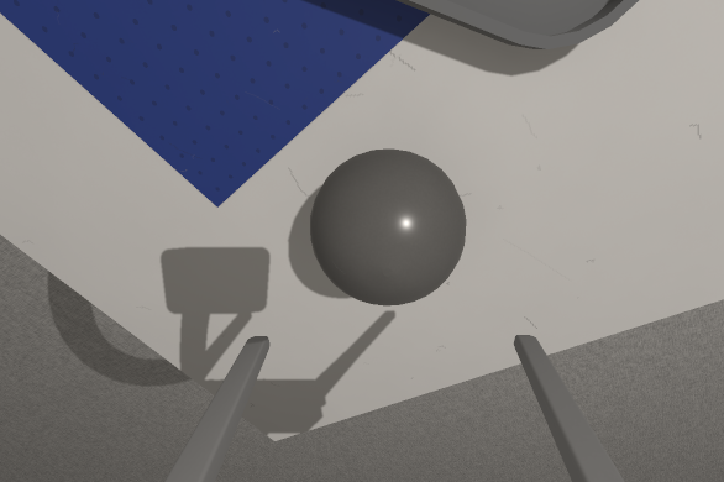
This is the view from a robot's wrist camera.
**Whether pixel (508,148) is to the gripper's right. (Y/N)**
Y.

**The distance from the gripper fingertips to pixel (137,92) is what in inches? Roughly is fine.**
About 6 inches straight-line.

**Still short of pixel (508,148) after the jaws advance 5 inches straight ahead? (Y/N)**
N.

